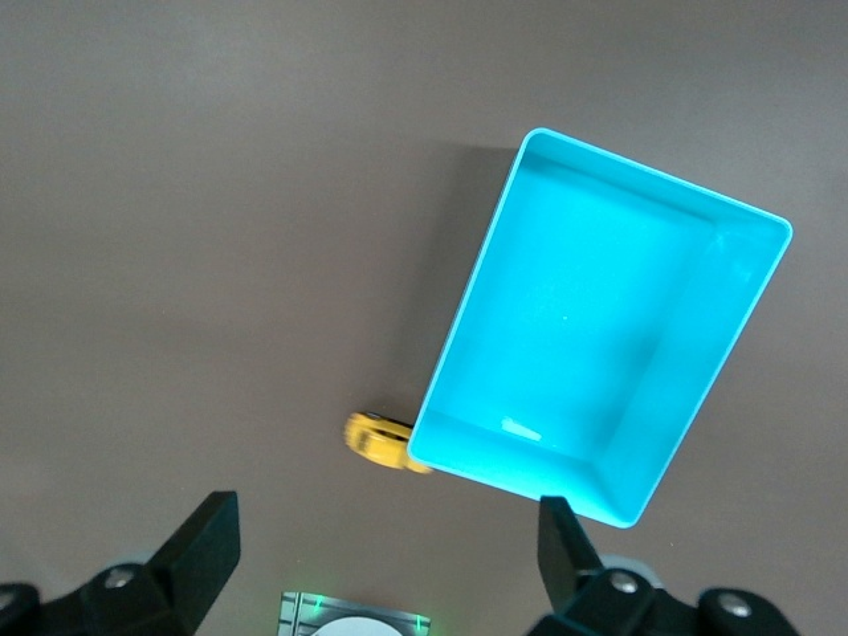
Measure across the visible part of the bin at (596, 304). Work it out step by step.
True size ≈ 24.9 cm
Edge pixels: (466, 289), (711, 382)
Size in pixels = √((711 - 466)² + (382 - 289)²) = 262 px
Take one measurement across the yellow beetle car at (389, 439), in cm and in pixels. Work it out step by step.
True size ≈ 5.2 cm
Edge pixels: (382, 466), (395, 421)
Size in pixels = √((395 - 382)² + (466 - 421)²) = 47 px
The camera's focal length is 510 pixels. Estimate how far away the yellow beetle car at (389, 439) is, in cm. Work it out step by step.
Depth = focal length × true size / size in pixels = 510 × 5.2 / 47 = 56.4 cm
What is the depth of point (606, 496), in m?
0.543
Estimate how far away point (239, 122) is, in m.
0.510
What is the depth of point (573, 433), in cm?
58.8
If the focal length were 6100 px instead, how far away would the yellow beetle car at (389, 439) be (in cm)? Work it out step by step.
Depth = focal length × true size / size in pixels = 6100 × 5.2 / 47 = 674.9 cm
